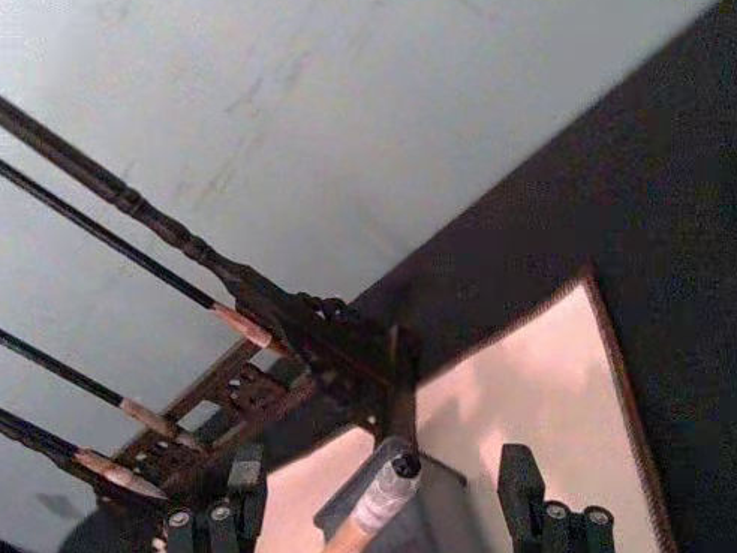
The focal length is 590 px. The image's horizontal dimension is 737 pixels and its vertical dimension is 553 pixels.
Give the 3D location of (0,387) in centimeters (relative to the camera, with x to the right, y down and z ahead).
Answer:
(-43.5, 13.1, 68.3)

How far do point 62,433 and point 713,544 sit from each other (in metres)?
0.748

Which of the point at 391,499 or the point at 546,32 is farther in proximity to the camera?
the point at 546,32

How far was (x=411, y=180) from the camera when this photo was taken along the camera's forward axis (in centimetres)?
46.1

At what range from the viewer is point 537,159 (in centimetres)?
41.9

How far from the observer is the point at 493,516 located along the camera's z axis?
26.6 centimetres

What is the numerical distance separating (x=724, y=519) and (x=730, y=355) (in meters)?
0.062

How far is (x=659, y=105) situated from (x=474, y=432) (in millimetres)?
215

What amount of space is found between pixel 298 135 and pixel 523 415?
10.52 inches

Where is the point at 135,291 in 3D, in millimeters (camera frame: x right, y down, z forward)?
(-225, 15, 564)

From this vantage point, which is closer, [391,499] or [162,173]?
[391,499]

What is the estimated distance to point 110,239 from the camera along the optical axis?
0.298 meters

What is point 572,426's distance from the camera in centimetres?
26.0

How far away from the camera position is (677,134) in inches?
12.51

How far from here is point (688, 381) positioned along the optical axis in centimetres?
23.3

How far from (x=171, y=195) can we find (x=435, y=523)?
358mm

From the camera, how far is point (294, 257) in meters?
0.521

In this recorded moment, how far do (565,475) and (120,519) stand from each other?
36.2 cm

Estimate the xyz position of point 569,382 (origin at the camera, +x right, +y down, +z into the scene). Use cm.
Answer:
(9.4, 5.0, 27.6)

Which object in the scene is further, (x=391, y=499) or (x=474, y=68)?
(x=474, y=68)

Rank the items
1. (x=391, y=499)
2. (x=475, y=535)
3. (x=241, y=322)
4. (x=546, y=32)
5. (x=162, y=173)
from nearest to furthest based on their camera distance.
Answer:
1. (x=391, y=499)
2. (x=475, y=535)
3. (x=241, y=322)
4. (x=546, y=32)
5. (x=162, y=173)

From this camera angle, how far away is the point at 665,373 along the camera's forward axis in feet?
0.797

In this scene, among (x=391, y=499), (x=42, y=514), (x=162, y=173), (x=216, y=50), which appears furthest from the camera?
(x=42, y=514)
